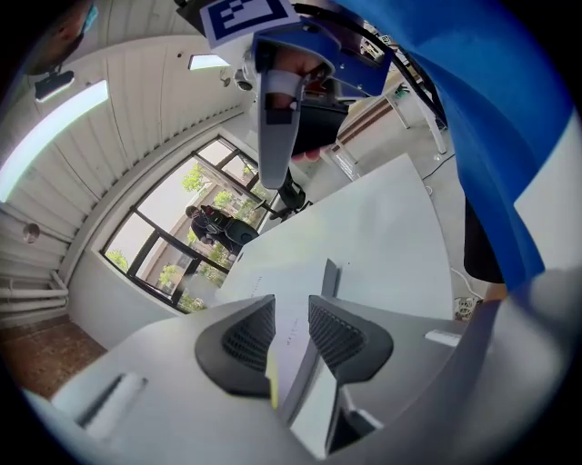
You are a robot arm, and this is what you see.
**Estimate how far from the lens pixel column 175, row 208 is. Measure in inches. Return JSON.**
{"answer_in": 80.1}

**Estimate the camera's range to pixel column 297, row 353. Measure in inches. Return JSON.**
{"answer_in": 4.0}

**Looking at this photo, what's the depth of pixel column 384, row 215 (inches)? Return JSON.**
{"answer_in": 5.5}

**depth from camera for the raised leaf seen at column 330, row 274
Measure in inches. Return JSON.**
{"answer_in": 5.7}

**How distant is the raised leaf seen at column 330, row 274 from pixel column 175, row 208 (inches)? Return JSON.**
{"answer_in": 112.7}

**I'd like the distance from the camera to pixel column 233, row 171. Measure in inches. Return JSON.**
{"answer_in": 114.2}

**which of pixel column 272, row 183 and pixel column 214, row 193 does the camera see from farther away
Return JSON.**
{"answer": "pixel column 214, row 193"}

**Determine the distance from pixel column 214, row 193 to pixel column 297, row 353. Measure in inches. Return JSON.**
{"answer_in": 118.9}

